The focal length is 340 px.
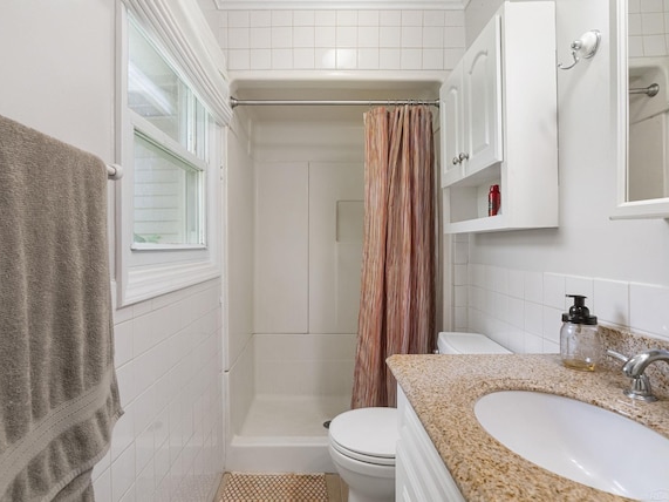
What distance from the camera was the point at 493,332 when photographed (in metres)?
1.50

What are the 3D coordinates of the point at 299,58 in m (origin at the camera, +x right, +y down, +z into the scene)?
(-0.18, -0.99, 1.77)

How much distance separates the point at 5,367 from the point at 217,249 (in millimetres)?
1268

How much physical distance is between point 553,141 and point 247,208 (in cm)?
172

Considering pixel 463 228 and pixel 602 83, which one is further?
pixel 463 228

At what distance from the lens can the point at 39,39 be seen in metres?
0.61

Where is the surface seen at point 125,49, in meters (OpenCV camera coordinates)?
(-0.53, -0.51, 0.87)

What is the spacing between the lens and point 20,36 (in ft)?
1.86

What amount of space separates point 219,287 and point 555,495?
4.97 ft

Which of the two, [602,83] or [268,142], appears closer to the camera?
[602,83]

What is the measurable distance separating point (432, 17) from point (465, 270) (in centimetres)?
132

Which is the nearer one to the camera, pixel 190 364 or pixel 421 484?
pixel 421 484

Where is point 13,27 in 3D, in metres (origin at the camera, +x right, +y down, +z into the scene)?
(-0.52, -0.36, 0.55)

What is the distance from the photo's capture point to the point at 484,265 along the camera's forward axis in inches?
63.3

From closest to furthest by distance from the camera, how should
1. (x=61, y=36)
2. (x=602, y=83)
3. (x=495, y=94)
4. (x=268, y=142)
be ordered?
(x=61, y=36) < (x=602, y=83) < (x=495, y=94) < (x=268, y=142)

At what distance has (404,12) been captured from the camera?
178cm

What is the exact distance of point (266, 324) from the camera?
251cm

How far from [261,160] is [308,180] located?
37cm

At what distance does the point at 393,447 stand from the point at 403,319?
1.95 ft

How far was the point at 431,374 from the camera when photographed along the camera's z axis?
0.82 metres

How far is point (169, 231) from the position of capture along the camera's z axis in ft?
4.22

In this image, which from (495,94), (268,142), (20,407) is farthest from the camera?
(268,142)

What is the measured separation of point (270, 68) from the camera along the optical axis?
1763 millimetres
